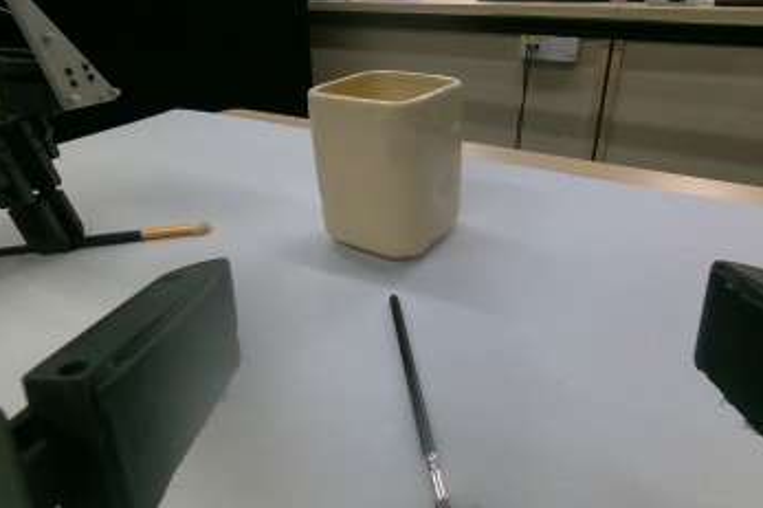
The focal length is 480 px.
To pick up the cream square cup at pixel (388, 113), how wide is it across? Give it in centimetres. Close to 9.7 cm.
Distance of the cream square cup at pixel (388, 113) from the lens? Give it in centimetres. I'd say 27.3 cm.
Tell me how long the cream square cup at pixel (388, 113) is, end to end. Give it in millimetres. Roughly 137 mm at its longest.
